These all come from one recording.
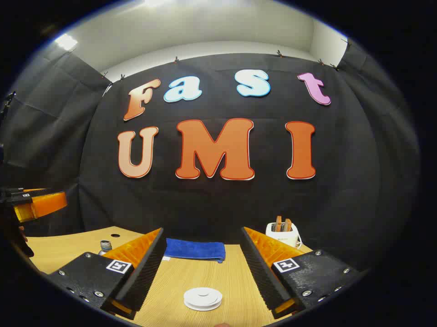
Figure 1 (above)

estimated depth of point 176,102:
28.9 in
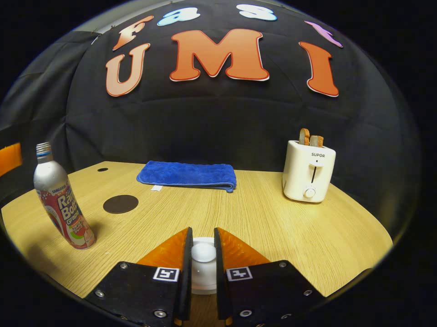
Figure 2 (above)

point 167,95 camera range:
18.9 in
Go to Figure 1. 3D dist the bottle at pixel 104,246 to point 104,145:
30.4 in
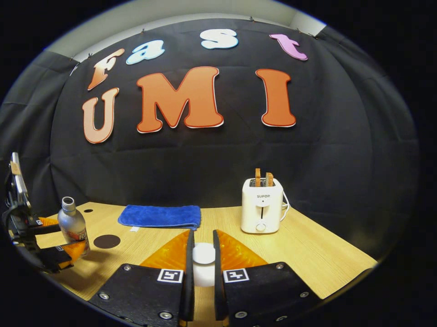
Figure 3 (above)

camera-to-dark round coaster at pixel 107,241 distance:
11.7 in
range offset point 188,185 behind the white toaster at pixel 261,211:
8.8 in
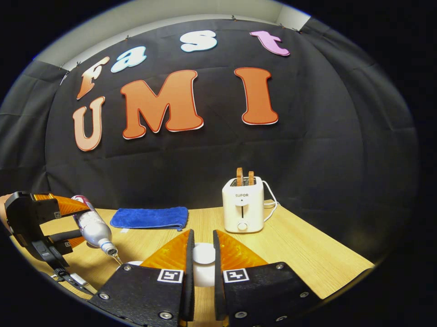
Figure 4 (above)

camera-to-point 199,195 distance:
24.3 in
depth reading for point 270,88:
20.5 in
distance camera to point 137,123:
21.1 in
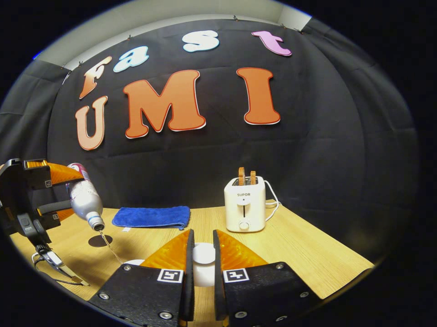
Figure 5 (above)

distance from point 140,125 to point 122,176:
11.6 in
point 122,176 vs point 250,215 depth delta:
8.0 in
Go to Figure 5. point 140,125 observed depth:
21.5 in
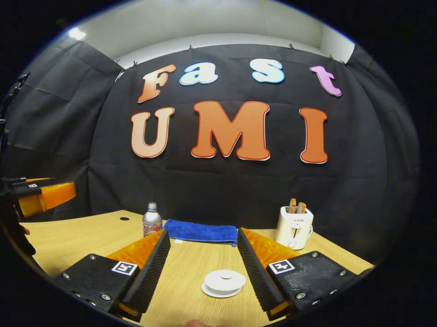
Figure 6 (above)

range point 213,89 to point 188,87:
5.9 in
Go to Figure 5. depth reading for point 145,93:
20.5 in
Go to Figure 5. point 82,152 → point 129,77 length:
21.2 in
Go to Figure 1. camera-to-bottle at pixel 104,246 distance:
7.8 in
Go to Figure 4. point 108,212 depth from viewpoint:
22.0 in
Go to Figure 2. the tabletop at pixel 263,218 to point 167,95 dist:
22.1 in
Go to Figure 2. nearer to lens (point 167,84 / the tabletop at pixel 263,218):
The tabletop at pixel 263,218
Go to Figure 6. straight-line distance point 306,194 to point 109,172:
45.1 in
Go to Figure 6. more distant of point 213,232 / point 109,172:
Point 109,172
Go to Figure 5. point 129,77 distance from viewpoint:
19.9 in
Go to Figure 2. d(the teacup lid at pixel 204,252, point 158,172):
16.5 in
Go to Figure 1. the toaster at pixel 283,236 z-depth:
16.1 in
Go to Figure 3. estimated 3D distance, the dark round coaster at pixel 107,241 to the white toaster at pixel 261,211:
19.6 in
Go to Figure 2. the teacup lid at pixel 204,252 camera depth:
3.9 in
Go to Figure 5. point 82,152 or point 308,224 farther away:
Point 82,152
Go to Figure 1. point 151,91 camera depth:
30.2 in
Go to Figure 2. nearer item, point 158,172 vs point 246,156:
Point 158,172
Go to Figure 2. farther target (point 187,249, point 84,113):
Point 84,113
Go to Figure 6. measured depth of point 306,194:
23.8 in
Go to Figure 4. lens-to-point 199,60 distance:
19.8 in
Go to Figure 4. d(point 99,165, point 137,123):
13.1 in
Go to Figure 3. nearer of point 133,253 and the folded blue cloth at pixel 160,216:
Point 133,253
